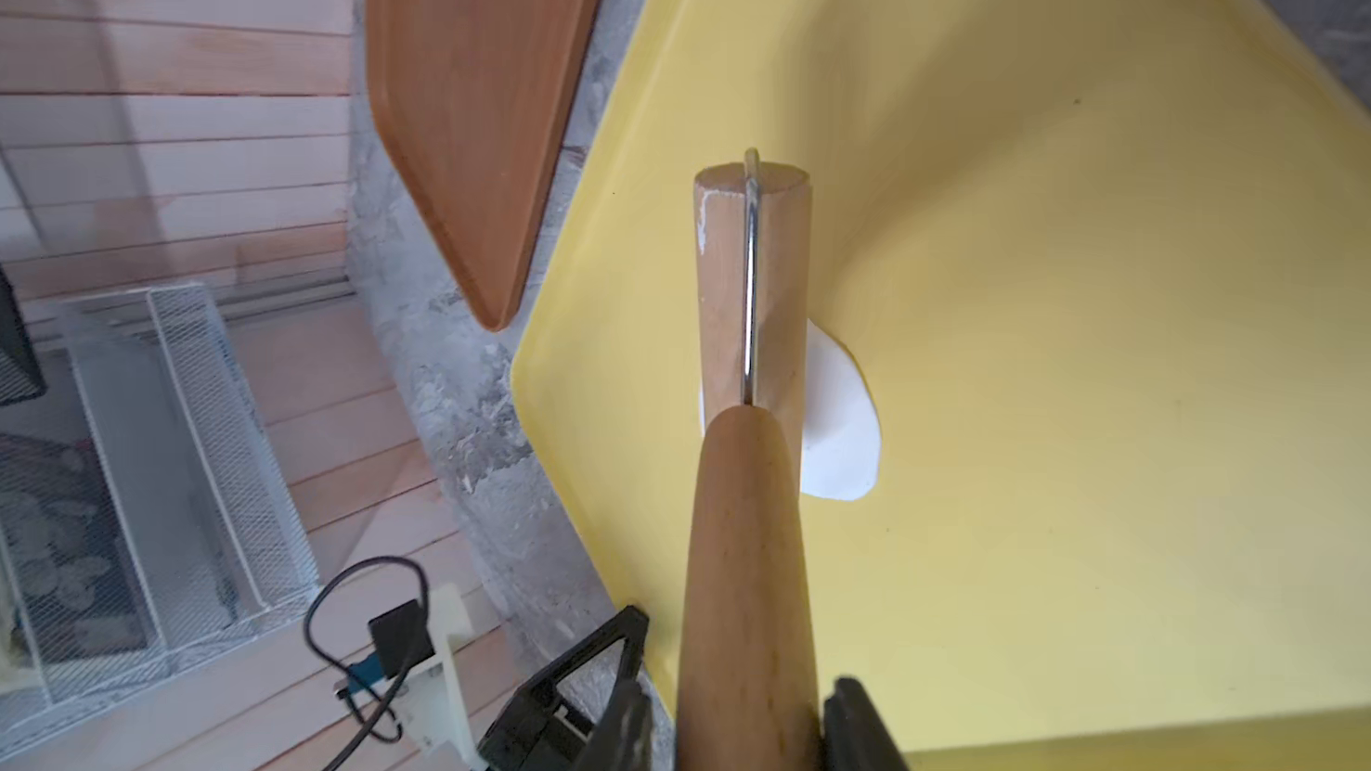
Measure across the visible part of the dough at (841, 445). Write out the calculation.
True span ≈ 5.7 cm
Edge pixels: (839, 500), (845, 350)
Span in pixels = √((845 - 839)² + (500 - 350)²) = 150 px
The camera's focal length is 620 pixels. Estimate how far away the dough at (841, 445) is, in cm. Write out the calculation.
Distance = focal length × true span / span in pixels = 620 × 5.7 / 150 = 23.6 cm
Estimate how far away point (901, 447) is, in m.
0.210
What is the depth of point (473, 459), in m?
0.577
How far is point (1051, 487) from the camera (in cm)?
17.5
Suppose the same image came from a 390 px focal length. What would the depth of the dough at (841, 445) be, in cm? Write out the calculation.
Distance = focal length × true span / span in pixels = 390 × 5.7 / 150 = 14.8 cm
